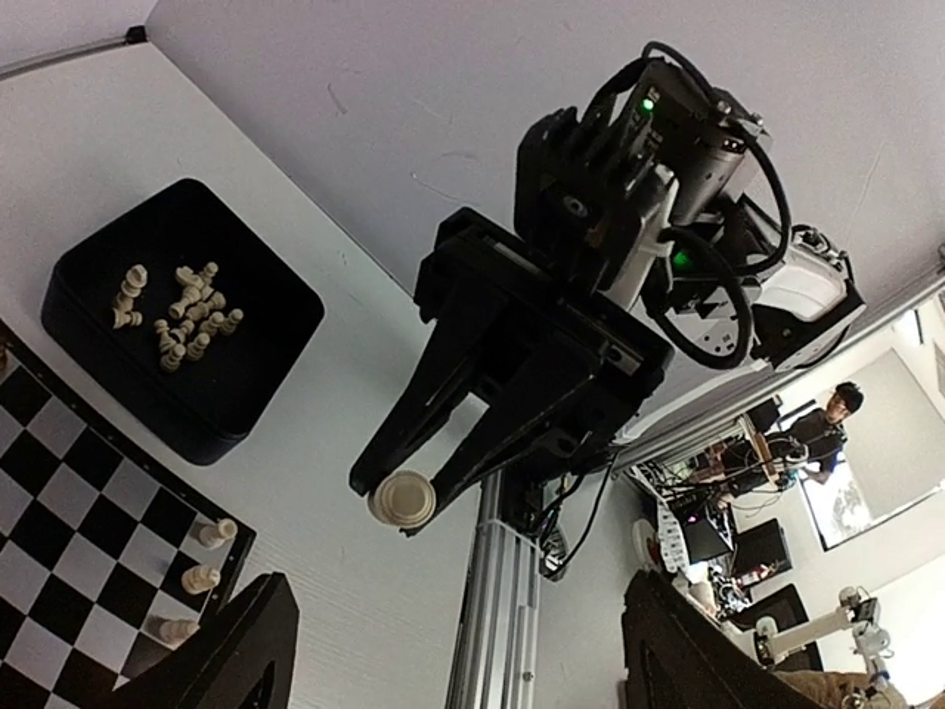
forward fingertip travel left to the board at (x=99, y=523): 11 centimetres
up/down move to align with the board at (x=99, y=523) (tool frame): down: 11 centimetres
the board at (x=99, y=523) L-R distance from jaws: left: 22 centimetres
